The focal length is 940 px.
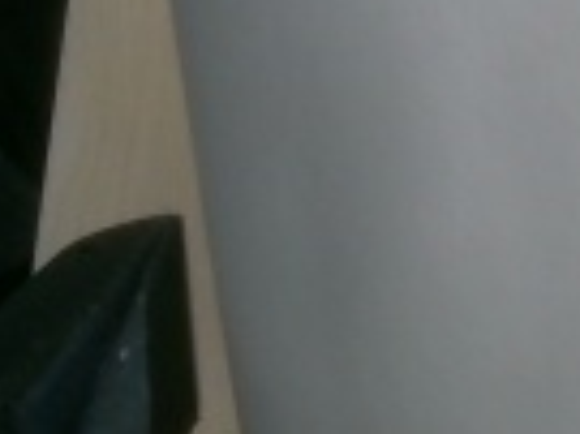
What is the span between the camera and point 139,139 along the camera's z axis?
21.1 cm

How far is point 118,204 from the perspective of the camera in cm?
20.6

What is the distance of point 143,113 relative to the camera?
0.701 ft

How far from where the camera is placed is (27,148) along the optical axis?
13.06 inches

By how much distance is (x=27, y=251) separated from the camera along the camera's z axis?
1.014 feet
